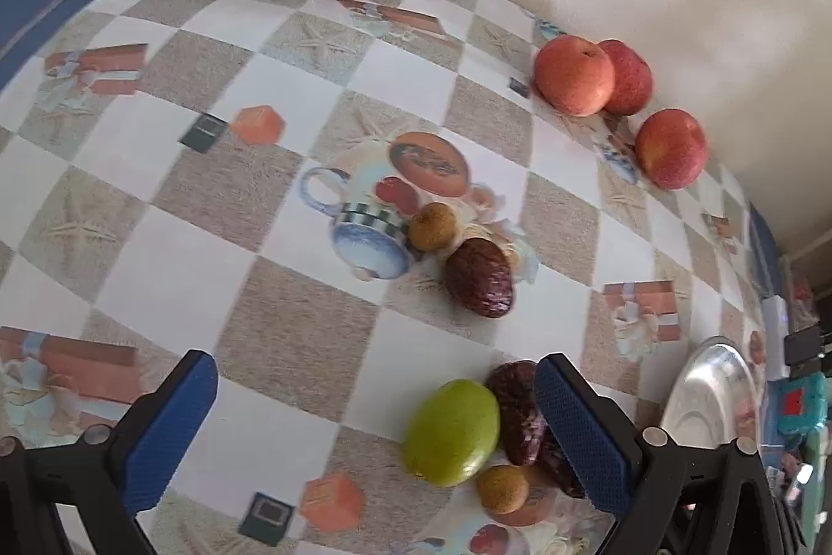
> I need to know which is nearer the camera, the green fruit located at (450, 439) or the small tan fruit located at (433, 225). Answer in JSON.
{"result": "green fruit"}
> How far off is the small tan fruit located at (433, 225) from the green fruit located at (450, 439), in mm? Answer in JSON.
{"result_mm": 100}
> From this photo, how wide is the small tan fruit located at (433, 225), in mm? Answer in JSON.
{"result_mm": 26}
